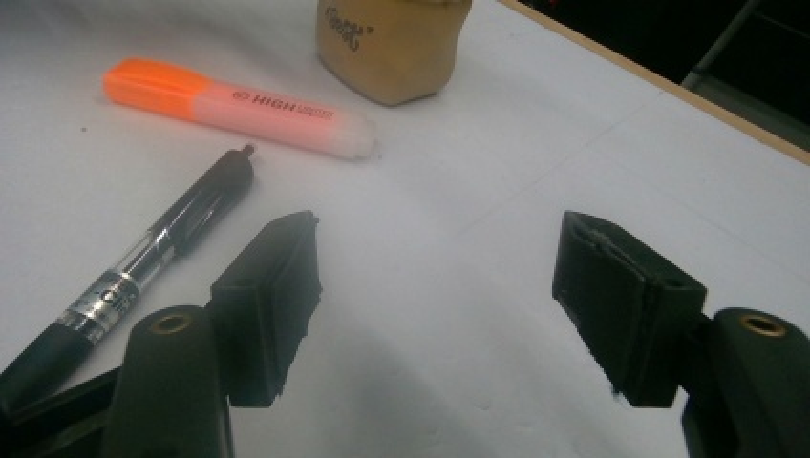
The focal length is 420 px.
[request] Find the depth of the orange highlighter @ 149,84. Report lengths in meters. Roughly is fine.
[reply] 0.18 m
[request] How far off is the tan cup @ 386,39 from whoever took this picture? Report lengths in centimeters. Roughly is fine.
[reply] 21 cm
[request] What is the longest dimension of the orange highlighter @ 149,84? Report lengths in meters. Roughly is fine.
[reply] 0.12 m
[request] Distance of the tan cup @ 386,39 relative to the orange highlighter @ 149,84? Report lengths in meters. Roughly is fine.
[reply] 0.11 m
